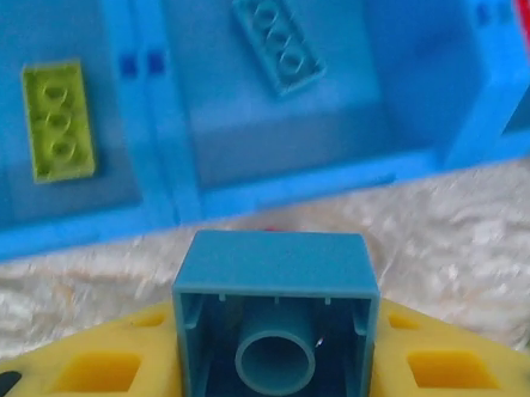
### If the camera were focused on the light-blue brick at column 276, row 281, would switching to the lime brick at column 59, row 120 mean focusing nearer?
No

### Which vertical edge of the picture, right or left, is nearest to the lime brick at column 59, row 120?
Left

### Which way, right or left, would the lime brick at column 59, row 120 travel in the picture if someone kicked it straight away from the light-blue brick at column 276, row 281?
Left

